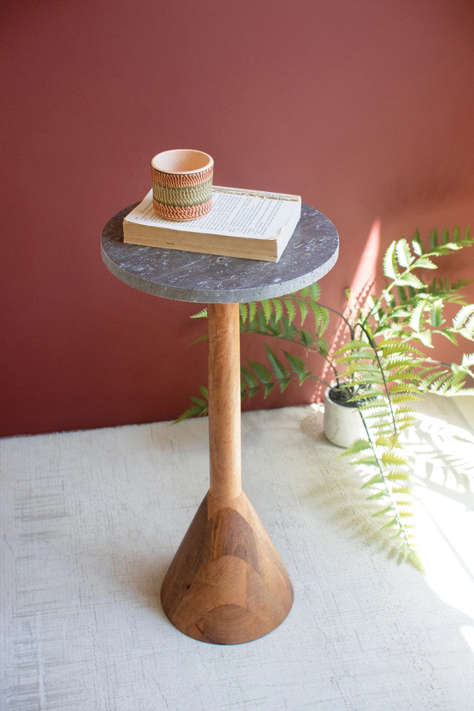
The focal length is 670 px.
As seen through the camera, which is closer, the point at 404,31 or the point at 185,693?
the point at 185,693

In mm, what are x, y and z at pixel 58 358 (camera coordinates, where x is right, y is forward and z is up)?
(-536, 2020, -8)

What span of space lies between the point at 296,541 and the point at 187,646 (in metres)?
0.40

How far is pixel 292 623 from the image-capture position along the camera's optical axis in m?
1.55

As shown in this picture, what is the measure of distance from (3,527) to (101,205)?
0.90m

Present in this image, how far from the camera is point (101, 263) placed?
6.23 ft

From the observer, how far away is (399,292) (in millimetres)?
2027

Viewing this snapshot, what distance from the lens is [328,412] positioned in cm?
205

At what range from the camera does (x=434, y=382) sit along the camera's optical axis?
2.32 meters

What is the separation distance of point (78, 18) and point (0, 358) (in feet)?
3.14

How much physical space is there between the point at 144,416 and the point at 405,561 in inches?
36.5

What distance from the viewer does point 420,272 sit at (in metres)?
2.08

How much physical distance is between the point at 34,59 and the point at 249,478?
1.23m

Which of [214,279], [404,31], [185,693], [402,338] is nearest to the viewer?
[214,279]

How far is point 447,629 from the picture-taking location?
1.54 meters

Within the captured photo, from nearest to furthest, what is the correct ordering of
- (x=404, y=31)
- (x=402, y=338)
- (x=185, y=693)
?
(x=185, y=693) < (x=404, y=31) < (x=402, y=338)

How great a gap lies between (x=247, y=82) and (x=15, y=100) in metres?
0.58

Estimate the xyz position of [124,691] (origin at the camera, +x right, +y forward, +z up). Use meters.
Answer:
(-0.24, 1.41, -0.71)

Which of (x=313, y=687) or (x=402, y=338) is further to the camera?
(x=402, y=338)

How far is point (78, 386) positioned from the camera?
2.08 metres

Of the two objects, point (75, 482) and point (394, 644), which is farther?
point (75, 482)

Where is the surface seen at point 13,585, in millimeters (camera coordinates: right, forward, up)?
(-542, 1635, -559)

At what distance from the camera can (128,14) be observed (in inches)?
62.7
